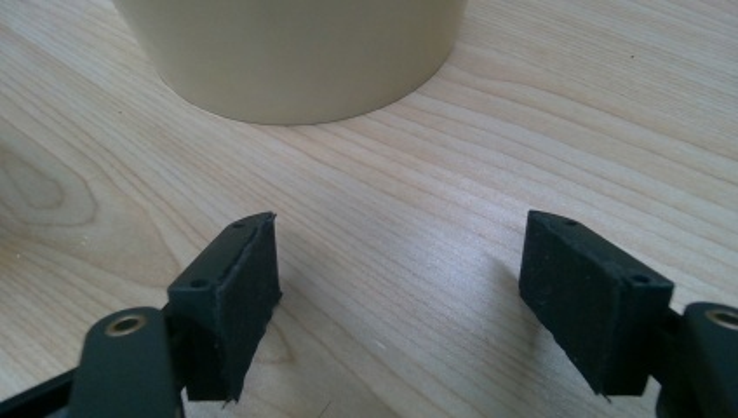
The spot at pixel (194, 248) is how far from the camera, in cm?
approximately 11.1 centimetres
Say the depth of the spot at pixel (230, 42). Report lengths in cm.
approximately 10.7 centimetres
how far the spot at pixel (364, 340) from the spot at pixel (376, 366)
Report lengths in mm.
approximately 7 millimetres
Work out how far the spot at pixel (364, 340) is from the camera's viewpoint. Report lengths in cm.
approximately 9.8 centimetres
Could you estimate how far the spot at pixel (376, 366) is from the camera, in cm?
approximately 9.5 centimetres
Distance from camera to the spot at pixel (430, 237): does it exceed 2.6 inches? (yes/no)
yes
